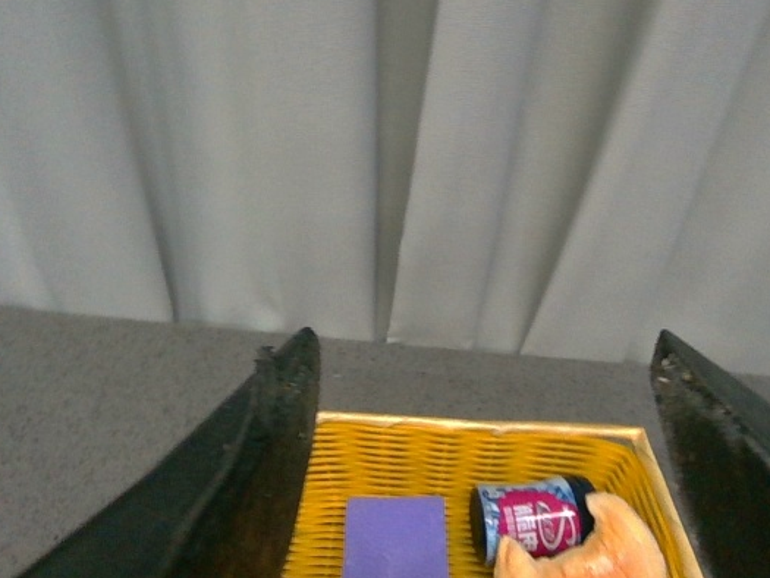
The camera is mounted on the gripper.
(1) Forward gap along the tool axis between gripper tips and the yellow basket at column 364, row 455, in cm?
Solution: 19.6 cm
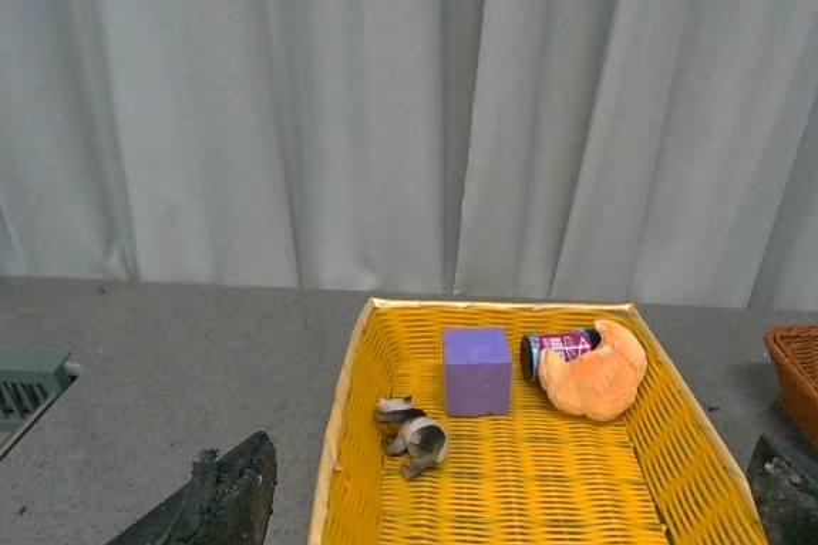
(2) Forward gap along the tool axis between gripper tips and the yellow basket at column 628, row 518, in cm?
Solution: 23.1 cm
